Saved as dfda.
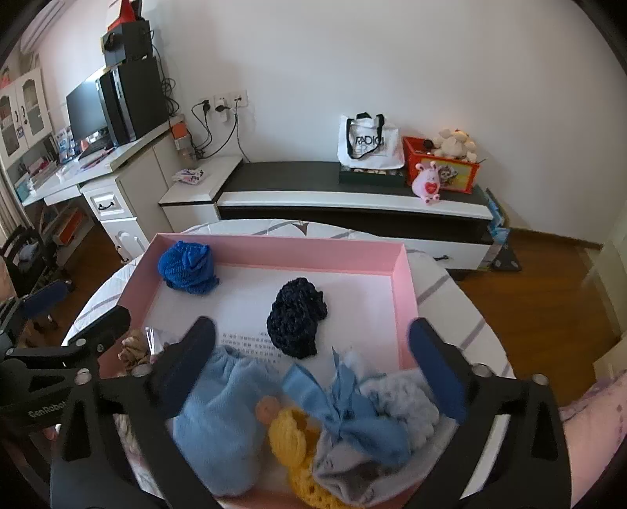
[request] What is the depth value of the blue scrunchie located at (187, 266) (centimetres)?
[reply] In camera coordinates, the blue scrunchie located at (187, 266) has a depth of 22.7 centimeters.
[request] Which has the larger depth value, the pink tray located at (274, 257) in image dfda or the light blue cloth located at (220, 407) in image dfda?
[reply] From the camera's viewpoint, the farther of the pink tray located at (274, 257) in image dfda and the light blue cloth located at (220, 407) in image dfda is the pink tray.
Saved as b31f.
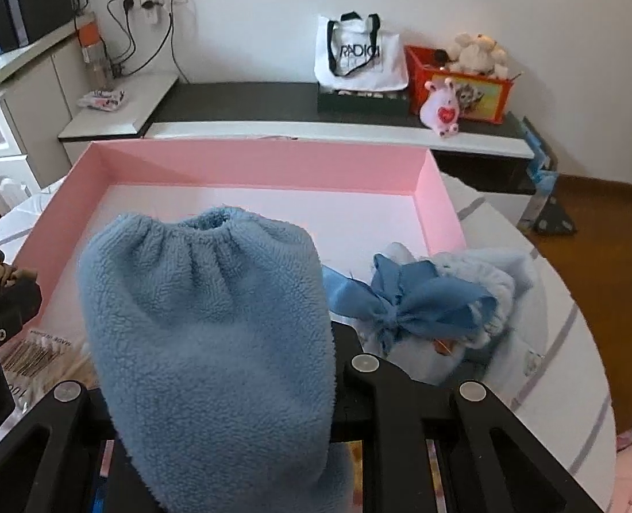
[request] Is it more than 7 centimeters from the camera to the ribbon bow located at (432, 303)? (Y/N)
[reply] Y.
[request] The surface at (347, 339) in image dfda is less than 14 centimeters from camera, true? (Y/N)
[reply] N.
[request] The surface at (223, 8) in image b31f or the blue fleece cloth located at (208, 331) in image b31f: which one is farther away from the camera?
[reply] Between the surface at (223, 8) in image b31f and the blue fleece cloth located at (208, 331) in image b31f, the one lying at greater depth is the surface at (223, 8) in image b31f.
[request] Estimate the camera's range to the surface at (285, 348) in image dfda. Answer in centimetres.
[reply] Looking through the camera, the surface at (285, 348) in image dfda is about 19.7 centimeters away.
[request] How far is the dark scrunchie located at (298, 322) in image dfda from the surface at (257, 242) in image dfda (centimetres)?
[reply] Going straight from the dark scrunchie located at (298, 322) in image dfda to the surface at (257, 242) in image dfda covers 10.0 centimeters.
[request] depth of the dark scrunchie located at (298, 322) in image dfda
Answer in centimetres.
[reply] The dark scrunchie located at (298, 322) in image dfda appears at a camera distance of 20.6 centimeters.
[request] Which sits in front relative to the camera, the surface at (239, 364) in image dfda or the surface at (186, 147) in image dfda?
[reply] Between the surface at (186, 147) in image dfda and the surface at (239, 364) in image dfda, the nearer to the camera turns out to be the surface at (239, 364) in image dfda.
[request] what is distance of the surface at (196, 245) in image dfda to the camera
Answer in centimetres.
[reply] The surface at (196, 245) in image dfda appears at a camera distance of 24.5 centimeters.
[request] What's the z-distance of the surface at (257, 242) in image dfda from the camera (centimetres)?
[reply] The distance between the lens and the surface at (257, 242) in image dfda is 25.8 centimeters.
